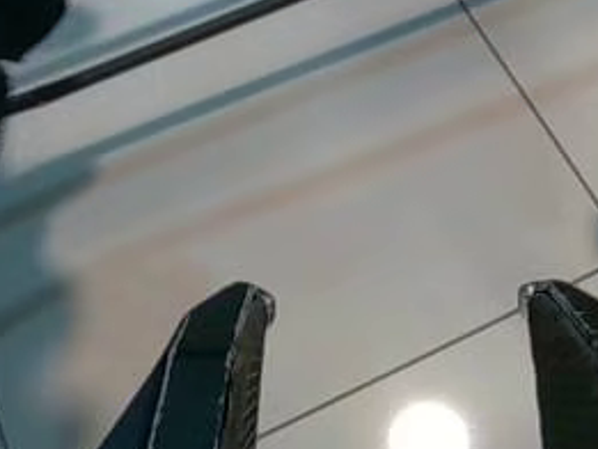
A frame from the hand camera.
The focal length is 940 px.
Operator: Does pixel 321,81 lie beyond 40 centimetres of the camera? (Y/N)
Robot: Y
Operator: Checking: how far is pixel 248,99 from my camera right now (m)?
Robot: approximately 0.903 metres
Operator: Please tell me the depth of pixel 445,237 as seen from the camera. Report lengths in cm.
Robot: approximately 83.8 centimetres
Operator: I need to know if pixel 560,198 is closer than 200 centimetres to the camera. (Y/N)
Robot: Y
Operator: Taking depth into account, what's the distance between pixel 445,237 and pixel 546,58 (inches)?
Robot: approximately 8.1 inches
